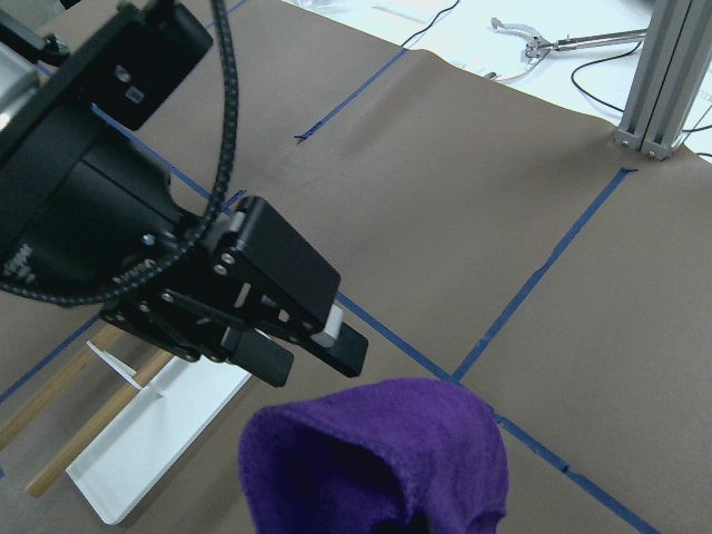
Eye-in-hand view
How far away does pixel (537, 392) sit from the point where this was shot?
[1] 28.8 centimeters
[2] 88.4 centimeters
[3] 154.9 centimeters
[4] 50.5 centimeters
4
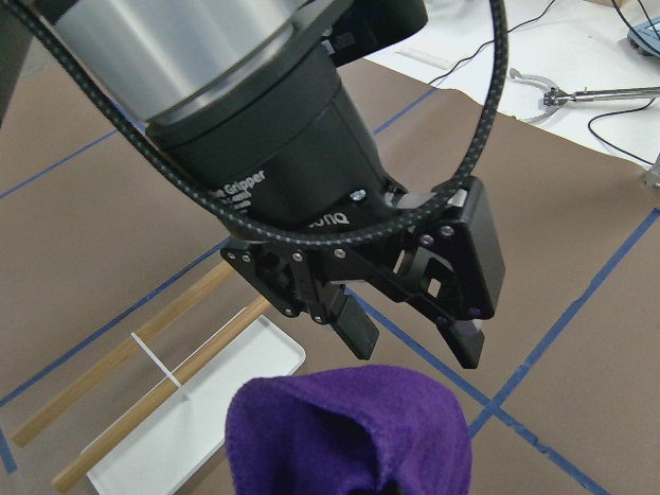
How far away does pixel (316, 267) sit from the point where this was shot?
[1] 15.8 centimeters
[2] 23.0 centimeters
2
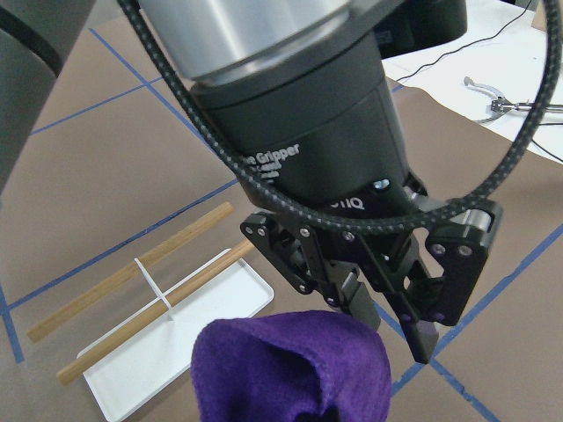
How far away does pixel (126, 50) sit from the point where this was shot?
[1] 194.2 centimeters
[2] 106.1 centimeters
2
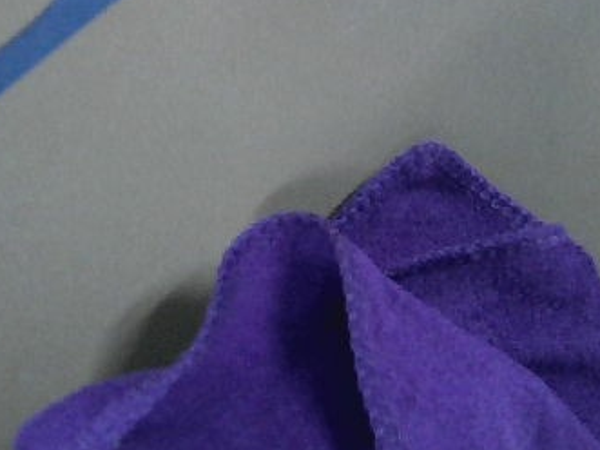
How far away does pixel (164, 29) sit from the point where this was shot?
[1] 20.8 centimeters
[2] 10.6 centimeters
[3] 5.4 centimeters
1
